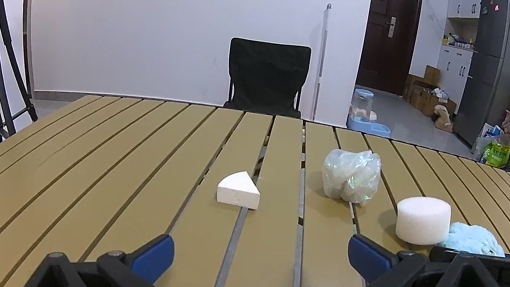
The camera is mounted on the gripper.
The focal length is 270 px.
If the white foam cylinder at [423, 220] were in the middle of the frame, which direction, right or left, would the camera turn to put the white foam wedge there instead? left
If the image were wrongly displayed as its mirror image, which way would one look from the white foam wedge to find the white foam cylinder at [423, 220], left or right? left
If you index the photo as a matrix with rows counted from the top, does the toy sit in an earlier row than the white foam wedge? no
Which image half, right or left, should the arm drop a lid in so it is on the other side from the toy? left
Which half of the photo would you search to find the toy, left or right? right
